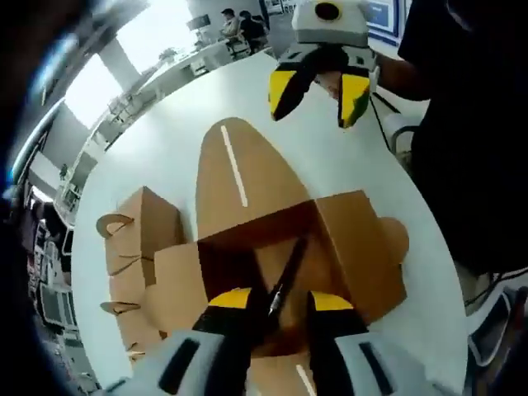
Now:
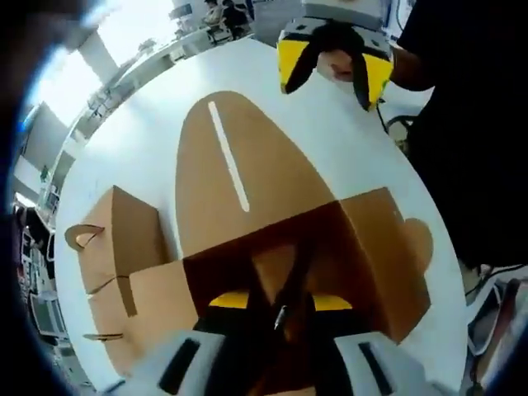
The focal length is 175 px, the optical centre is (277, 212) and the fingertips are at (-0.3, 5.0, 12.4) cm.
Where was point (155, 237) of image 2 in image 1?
[175, 230]
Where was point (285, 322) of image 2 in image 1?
[279, 309]
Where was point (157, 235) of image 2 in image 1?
[177, 229]
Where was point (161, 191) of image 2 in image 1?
[182, 194]
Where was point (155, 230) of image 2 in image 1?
[176, 225]
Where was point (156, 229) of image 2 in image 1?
[176, 224]
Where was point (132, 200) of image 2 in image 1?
[158, 199]
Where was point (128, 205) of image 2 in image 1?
[154, 203]
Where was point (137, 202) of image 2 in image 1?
[162, 201]
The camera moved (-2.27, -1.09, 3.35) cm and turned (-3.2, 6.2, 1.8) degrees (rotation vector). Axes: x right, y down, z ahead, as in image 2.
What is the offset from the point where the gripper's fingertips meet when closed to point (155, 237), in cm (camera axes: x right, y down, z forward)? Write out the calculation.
Same point in image 1: (175, 230)
Lens distortion: too large to triangulate
Depth: about 16.8 cm
Right of the camera: about -14.4 cm
Down from the camera: about 2.9 cm
Offset = (right, down, depth) - fingertips = (-14.4, 2.9, 16.8) - (-0.3, 5.0, 12.4) = (-14.1, -2.1, 4.4) cm
Would closing now pinch that exact spot? no
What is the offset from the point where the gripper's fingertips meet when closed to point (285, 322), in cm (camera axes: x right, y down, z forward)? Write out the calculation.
Same point in image 1: (279, 309)
Lens distortion: too large to triangulate
Depth: about 14.1 cm
Right of the camera: about 0.8 cm
Down from the camera: about 10.4 cm
Offset = (right, down, depth) - fingertips = (0.8, 10.4, 14.1) - (-0.3, 5.0, 12.4) = (1.1, 5.4, 1.7) cm
Would closing now pinch that exact spot? no
